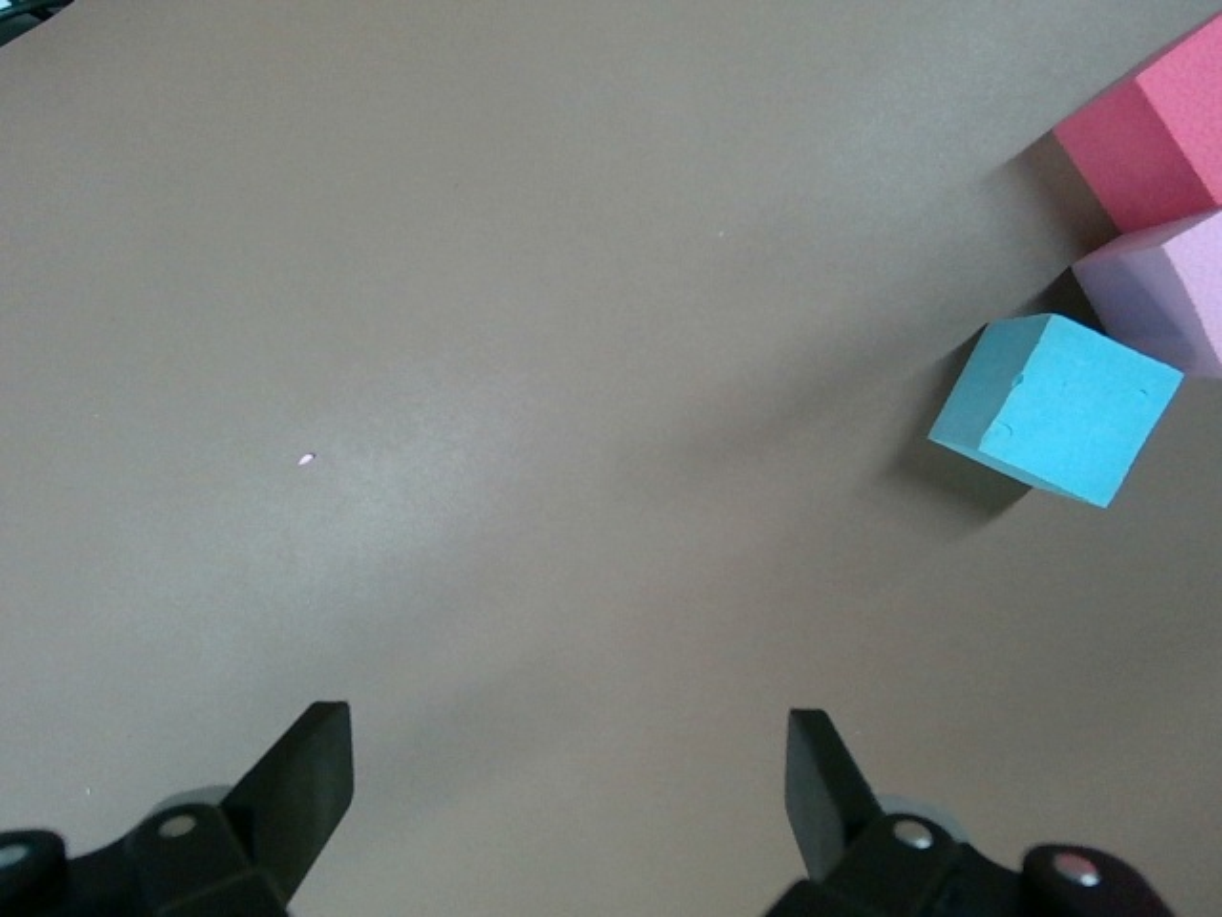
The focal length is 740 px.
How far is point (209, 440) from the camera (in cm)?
38.0
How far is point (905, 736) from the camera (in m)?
0.380
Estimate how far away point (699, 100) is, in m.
0.344
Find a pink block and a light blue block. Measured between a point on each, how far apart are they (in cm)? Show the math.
Pink block: pixel (1142, 142), depth ≈ 29.4 cm
Light blue block: pixel (1054, 405), depth ≈ 29.7 cm
Difference across the image ≈ 11.1 cm
Depth difference = 29.7 − 29.4 = 0.3 cm
Total distance = √(difference across the image² + depth difference²) = √(11.1² + 0.3²) = 11.1 cm
